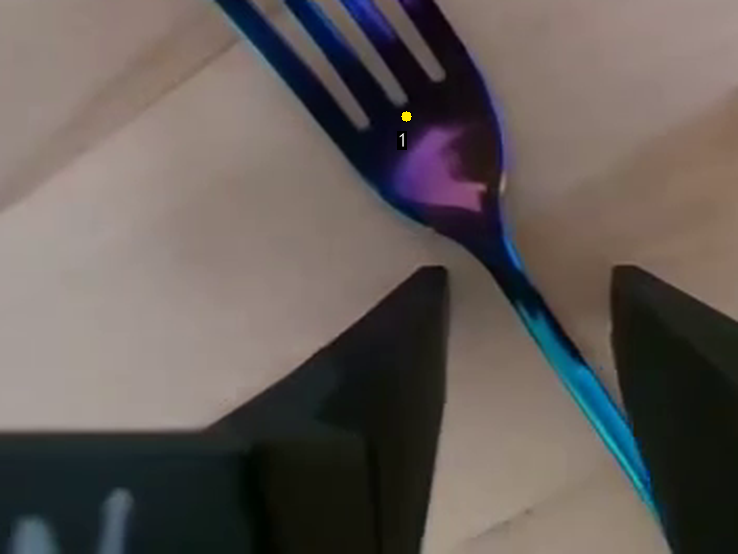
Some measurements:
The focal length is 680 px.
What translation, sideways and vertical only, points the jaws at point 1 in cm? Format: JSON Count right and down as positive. {"right_cm": -2.0, "down_cm": -3.1}
